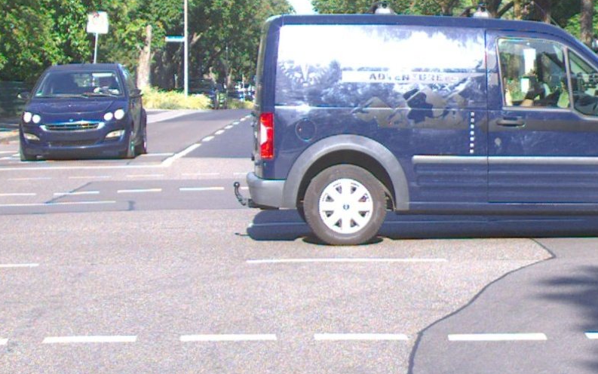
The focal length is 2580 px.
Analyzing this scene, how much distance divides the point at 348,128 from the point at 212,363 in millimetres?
7658

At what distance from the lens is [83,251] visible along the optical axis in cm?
1986

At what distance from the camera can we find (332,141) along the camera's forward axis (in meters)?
19.8

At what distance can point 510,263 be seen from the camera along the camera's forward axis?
18.5 meters

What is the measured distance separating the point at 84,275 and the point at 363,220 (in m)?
3.05

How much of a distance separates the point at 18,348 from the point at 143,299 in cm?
243

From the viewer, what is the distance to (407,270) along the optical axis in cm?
1793

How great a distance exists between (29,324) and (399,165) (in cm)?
608

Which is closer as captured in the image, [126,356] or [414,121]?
[126,356]

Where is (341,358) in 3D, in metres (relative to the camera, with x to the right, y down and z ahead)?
(0.21, 0.83, 12.59)

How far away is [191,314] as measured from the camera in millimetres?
14733

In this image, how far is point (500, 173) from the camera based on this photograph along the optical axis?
20038 millimetres

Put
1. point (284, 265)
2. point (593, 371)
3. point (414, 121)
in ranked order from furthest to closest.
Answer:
point (414, 121) → point (284, 265) → point (593, 371)

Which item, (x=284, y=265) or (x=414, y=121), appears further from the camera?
(x=414, y=121)

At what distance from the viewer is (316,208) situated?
65.4 feet

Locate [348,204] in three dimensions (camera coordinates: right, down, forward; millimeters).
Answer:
(380, 133, 19957)

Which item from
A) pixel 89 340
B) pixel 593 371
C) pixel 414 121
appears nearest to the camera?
pixel 593 371

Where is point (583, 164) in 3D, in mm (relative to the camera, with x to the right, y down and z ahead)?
(2216, -174, 20085)

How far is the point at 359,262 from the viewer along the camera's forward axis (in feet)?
61.5

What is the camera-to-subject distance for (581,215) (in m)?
20.1

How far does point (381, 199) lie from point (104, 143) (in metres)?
18.5

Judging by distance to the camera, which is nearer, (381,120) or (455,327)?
(455,327)

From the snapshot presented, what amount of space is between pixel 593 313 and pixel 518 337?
1335mm
